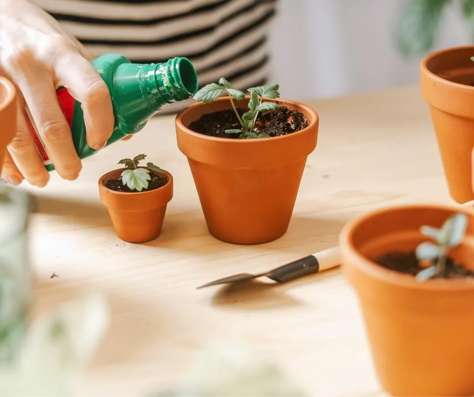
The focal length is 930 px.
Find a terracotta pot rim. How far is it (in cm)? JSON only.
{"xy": [248, 141], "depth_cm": 63.7}
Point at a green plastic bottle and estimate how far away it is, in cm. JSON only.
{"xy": [126, 97], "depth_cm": 68.6}
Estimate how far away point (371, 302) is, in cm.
49.8
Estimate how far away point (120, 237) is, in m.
0.690
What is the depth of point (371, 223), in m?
0.530
